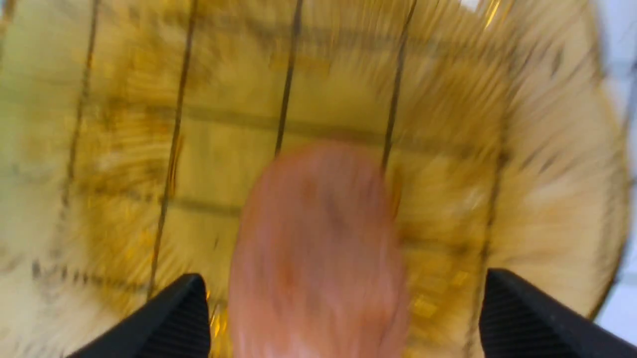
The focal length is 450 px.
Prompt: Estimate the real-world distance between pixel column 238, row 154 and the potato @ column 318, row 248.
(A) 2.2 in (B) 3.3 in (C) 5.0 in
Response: (A) 2.2 in

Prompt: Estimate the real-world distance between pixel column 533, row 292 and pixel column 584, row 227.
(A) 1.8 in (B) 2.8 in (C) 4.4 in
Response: (C) 4.4 in

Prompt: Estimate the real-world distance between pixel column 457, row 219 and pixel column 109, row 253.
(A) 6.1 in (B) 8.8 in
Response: (A) 6.1 in

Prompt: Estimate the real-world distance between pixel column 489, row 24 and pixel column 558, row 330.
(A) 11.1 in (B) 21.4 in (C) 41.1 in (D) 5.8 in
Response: (D) 5.8 in

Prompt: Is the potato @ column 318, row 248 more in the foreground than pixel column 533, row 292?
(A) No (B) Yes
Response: (A) No

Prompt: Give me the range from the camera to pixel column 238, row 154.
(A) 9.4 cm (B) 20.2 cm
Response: (B) 20.2 cm

